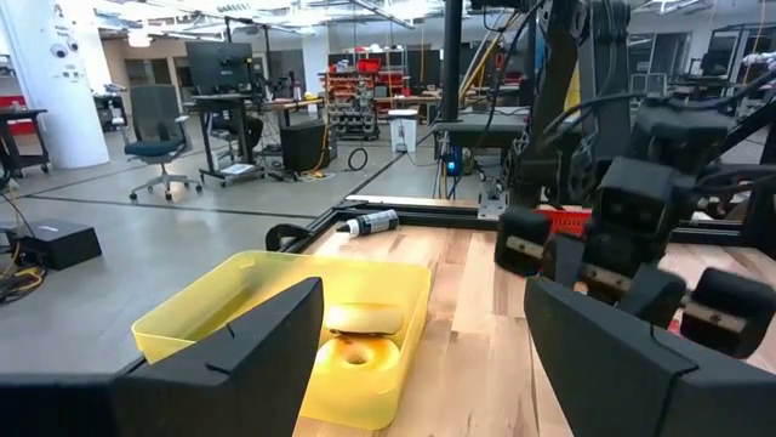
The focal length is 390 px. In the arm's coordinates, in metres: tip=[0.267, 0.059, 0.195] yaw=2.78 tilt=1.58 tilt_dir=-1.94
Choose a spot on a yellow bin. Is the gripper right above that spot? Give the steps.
Yellow bin: at (367, 401)
Spot straight below the gripper: below the image
Offset right in the image: about -0.037 m
Offset up in the image: about 0.149 m
Image right, in the arm's axes = (cos(yaw), sin(yaw)) = (cos(2.78), sin(2.78)) = (-0.935, 0.354)
Image up, in the arm's axes = (-sin(yaw), cos(yaw)) = (-0.354, -0.935)
Move = offset right * image right + offset up * image up = -0.037 * (-0.935, 0.354) + 0.149 * (-0.354, -0.935) = (-0.018, -0.152) m
New position = tip + move = (0.267, 0.059) + (-0.018, -0.152) = (0.249, -0.093) m
Length of the move = sqrt((-0.018)^2 + (-0.152)^2) = 0.153 m
Lined up (within 0.02 m)? 0.153 >= 0.02, so no
